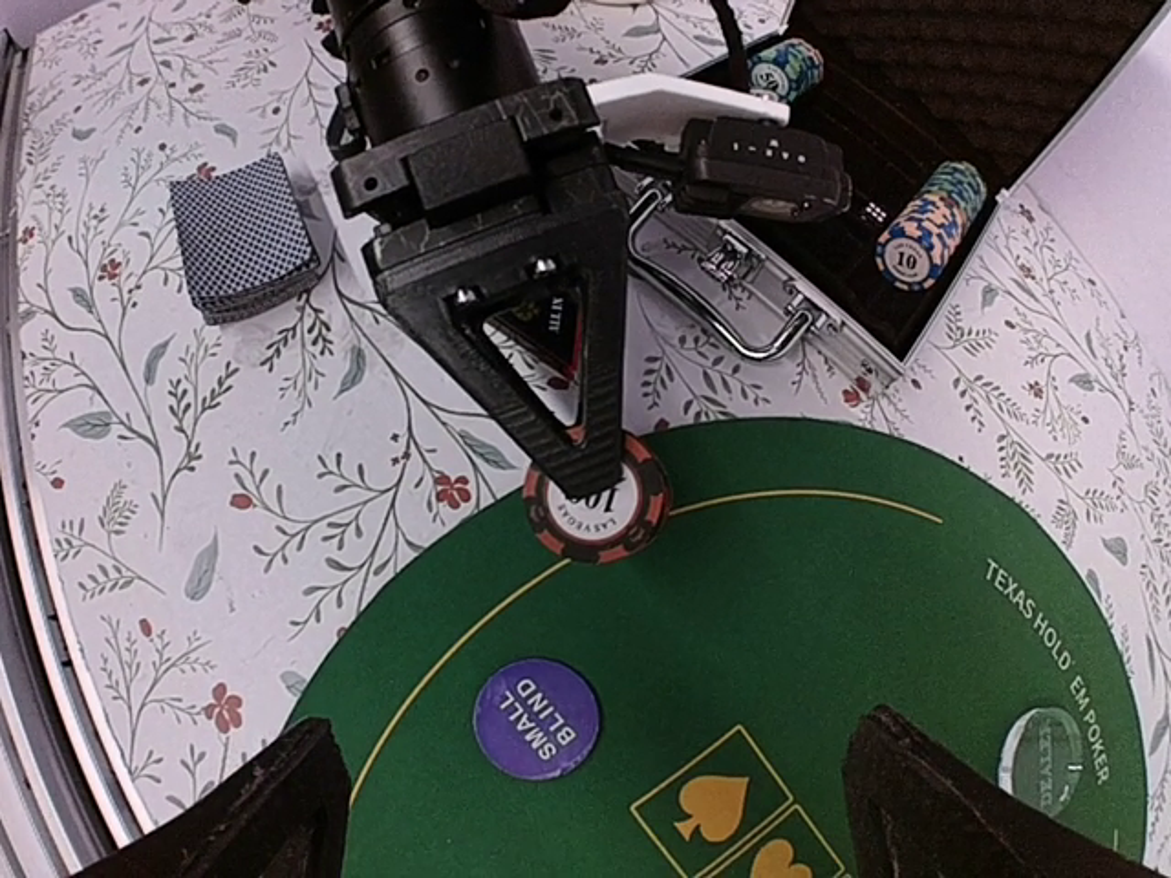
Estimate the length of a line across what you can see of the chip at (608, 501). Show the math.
Actual size ~ 3.9 cm
Edges: (535, 528), (666, 481)
Apparent size = sqrt((666 - 535)**2 + (528 - 481)**2) = 139 px
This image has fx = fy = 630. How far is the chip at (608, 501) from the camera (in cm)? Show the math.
Depth = focal length * actual size / apparent size = 630 * 3.9 / 139 = 17.7 cm
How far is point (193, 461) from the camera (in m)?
0.235
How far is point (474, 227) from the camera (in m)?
0.144
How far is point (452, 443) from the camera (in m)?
0.257
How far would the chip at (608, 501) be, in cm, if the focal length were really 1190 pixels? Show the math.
Depth = focal length * actual size / apparent size = 1190 * 3.9 / 139 = 33.4 cm
